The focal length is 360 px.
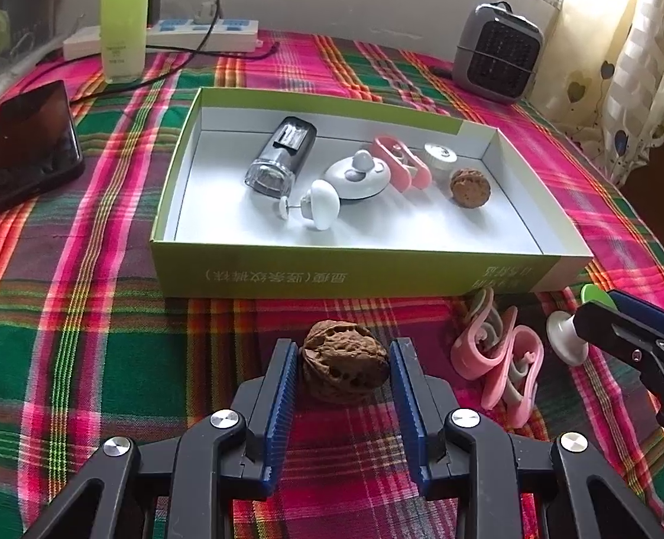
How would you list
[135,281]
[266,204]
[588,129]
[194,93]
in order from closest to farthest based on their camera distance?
1. [135,281]
2. [266,204]
3. [194,93]
4. [588,129]

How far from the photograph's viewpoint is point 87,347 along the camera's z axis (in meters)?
0.13

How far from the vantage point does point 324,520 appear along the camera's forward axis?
4.26 inches

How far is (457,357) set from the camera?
15.6 cm

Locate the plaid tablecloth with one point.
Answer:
(18, 328)

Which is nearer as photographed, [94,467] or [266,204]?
[94,467]

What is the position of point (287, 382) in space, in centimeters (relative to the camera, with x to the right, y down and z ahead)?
(-1.2, 3.1, 9.7)

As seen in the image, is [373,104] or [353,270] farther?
[373,104]

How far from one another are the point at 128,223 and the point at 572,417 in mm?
258

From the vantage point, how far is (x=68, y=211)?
0.17m

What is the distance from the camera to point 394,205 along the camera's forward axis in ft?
0.74

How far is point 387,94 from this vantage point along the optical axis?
1.139ft

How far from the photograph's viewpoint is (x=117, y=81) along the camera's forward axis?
0.897ft

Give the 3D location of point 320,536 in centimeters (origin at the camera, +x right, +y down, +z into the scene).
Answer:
(-0.5, 9.5, 10.4)

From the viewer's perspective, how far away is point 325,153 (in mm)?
245

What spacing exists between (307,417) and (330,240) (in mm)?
95

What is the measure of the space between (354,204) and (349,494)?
15.8 centimetres

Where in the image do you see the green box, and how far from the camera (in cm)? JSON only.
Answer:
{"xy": [355, 275], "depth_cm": 15.6}

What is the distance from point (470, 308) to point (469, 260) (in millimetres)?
27
